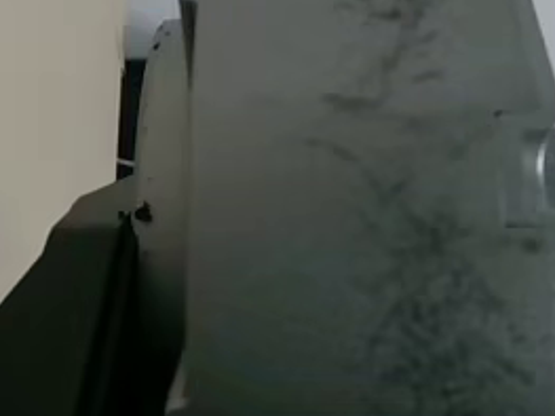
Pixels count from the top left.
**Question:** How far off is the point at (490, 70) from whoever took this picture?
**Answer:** Around 7.0 centimeters

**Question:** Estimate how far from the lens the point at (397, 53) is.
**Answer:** Around 7.1 centimeters

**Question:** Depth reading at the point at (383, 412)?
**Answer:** Around 6.2 centimeters

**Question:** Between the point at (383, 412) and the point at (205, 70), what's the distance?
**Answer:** Around 3.1 centimeters

